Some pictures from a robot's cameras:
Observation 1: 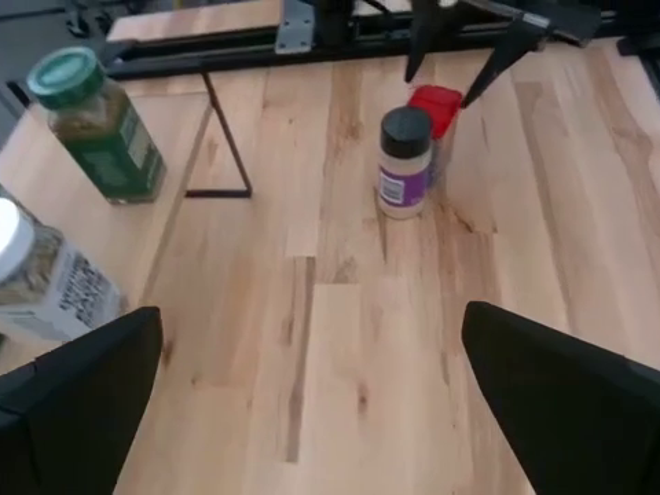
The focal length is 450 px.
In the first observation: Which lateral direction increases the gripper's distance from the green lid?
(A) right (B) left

A

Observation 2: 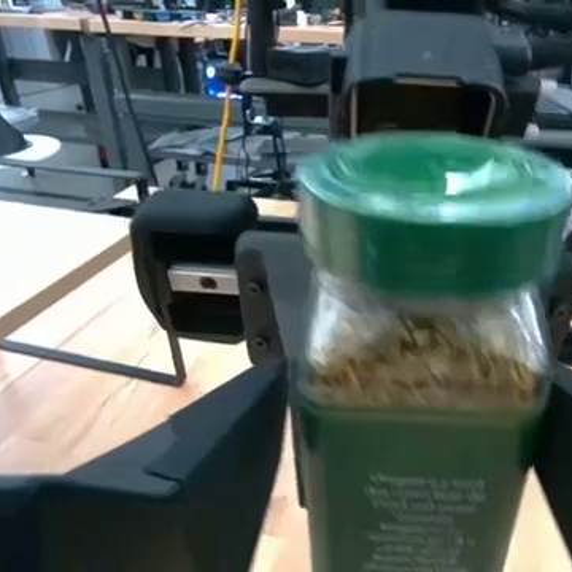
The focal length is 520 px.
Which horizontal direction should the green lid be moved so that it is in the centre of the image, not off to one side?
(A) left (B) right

A

